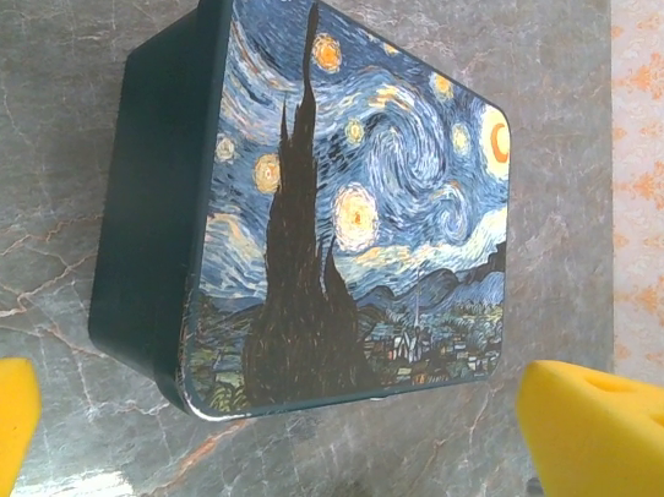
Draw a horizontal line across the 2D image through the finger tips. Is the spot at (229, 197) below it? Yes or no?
no
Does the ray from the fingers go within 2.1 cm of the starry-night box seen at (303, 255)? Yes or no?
yes
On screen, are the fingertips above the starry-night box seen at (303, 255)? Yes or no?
no
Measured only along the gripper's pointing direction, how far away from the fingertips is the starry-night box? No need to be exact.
about 6 cm
